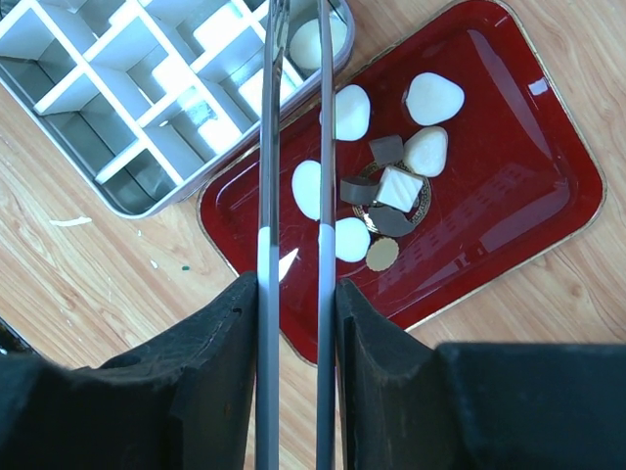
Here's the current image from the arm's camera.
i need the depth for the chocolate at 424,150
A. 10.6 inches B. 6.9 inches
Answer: A. 10.6 inches
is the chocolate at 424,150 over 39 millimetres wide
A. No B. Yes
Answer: A. No
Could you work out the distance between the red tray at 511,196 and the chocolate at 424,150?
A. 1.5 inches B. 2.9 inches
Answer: B. 2.9 inches
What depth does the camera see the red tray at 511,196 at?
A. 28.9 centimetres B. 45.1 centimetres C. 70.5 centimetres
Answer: A. 28.9 centimetres
